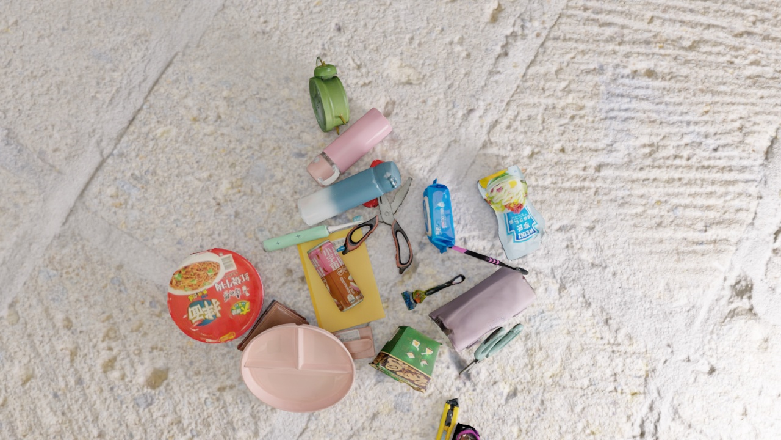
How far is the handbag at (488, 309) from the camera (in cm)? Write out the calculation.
Edge pixels: (443, 333), (526, 280)
True size across the view ≈ 20.1 cm
Size in the image = sqrt((526 - 443)^2 + (333 - 280)^2) = 98 px
Focal length ≈ 560 px
Depth = focal length * true size / size in the image = 560 * 20.1 / 98 = 114.9 cm
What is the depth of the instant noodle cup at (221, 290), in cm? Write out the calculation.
Edge pixels: (167, 295), (264, 295)
True size across the view ≈ 20.1 cm
Size in the image = 264 - 167 = 97 px
Depth = focal length * true size / size in the image = 560 * 20.1 / 97 = 116.0 cm
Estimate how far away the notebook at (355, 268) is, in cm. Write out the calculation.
Edge pixels: (330, 233), (355, 326)
True size across the view ≈ 20.5 cm
Size in the image = sqrt((355 - 330)^2 + (326 - 233)^2) = 96 px
Depth = focal length * true size / size in the image = 560 * 20.5 / 96 = 119.6 cm
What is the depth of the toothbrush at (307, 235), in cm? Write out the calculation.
Edge pixels: (262, 247), (364, 220)
True size across the view ≈ 22.1 cm
Size in the image = sqrt((364 - 262)^2 + (247 - 220)^2) = 106 px
Depth = focal length * true size / size in the image = 560 * 22.1 / 106 = 116.8 cm
